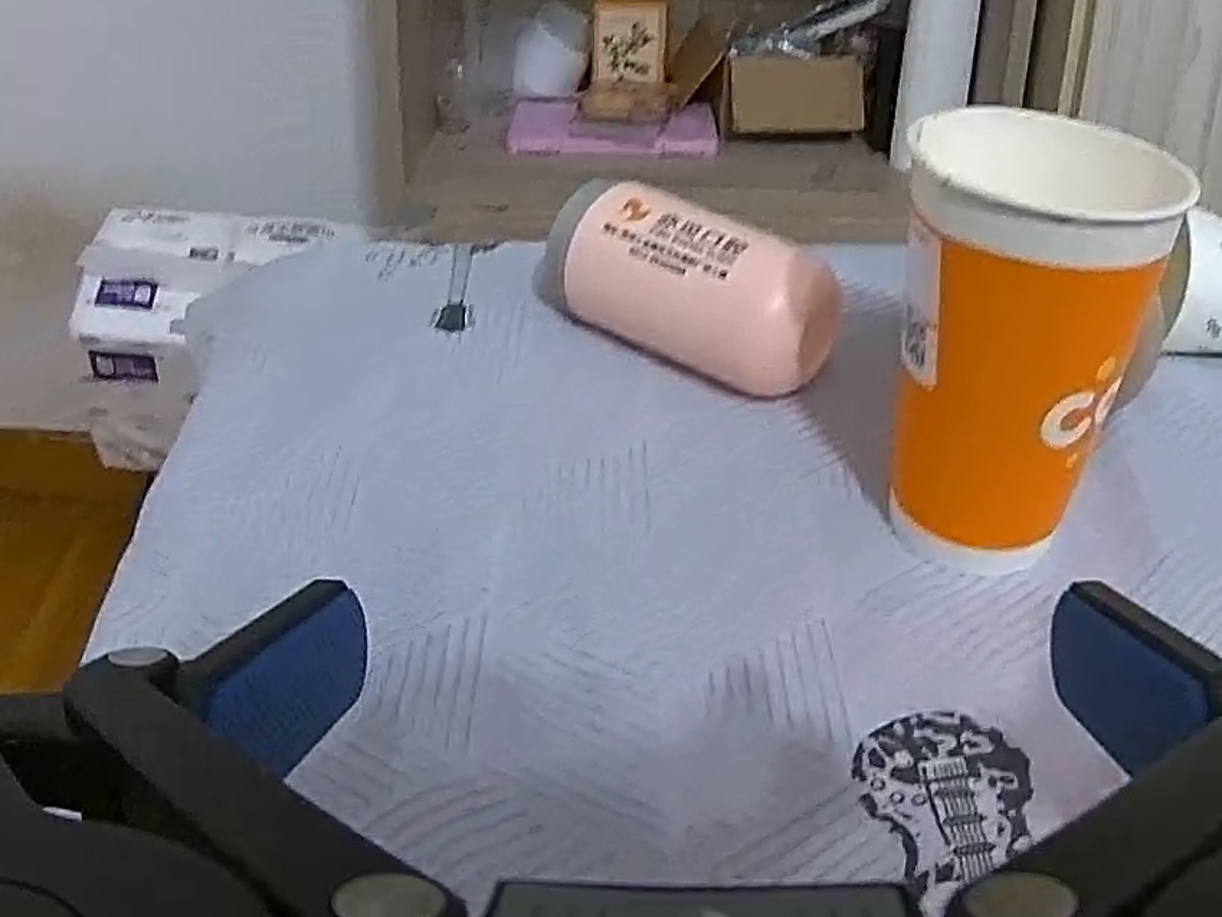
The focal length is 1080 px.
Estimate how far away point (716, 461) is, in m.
0.385
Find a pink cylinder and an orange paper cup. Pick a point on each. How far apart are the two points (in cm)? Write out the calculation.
Pink cylinder: pixel (711, 292), depth ≈ 40.3 cm
Orange paper cup: pixel (1047, 220), depth ≈ 26.6 cm
Difference in the image plane ≈ 8.6 cm
Depth difference = 40.3 - 26.6 = 13.7 cm
Total distance = √(difference in the image plane² + depth difference²) = √(8.6² + 13.7²) = 16.2 cm
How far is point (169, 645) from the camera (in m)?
0.283
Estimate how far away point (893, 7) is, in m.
0.890
